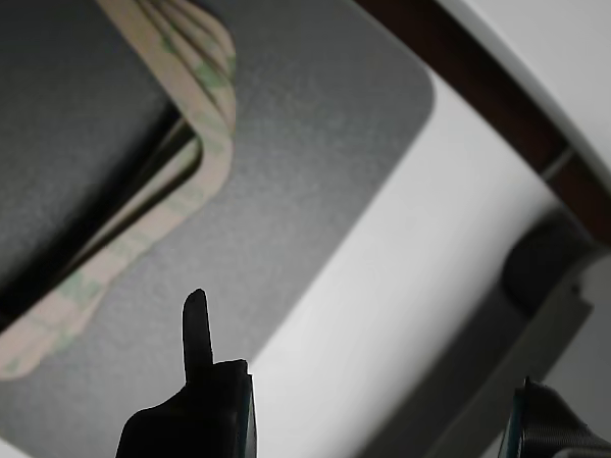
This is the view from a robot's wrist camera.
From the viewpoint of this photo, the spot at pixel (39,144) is 26.2 cm away.
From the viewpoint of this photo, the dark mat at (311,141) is 29.4 cm away.
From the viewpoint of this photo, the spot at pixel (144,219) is 25.0 cm away.
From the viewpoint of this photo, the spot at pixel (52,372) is 28.7 cm away.
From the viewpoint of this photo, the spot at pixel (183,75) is 25.3 cm away.
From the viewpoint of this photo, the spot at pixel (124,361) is 29.5 cm away.
